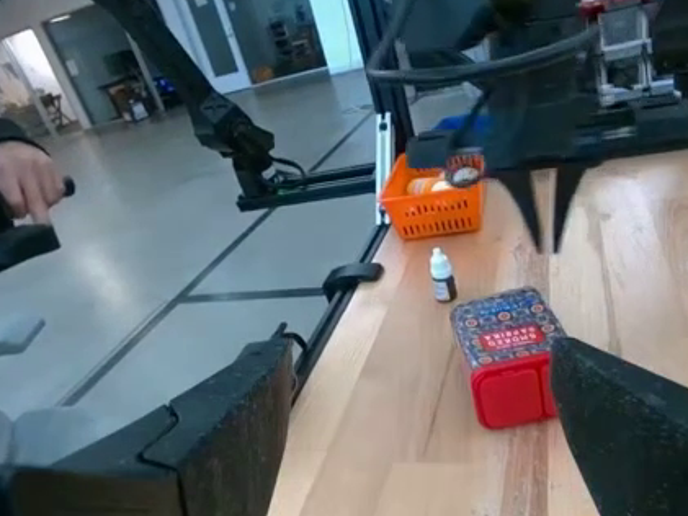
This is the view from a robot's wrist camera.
The point at [437, 38] vs the point at [147, 353]: is the first one farther from the camera? Write 1 for yes and 0 for no. 0
The point at [236, 374] vs the point at [473, 404]: is the first one farther from the camera? Write 1 for yes and 0 for no. 0
The point at [25, 48] vs the point at [435, 284]: is the first one farther from the camera? Write 1 for yes and 0 for no. 1
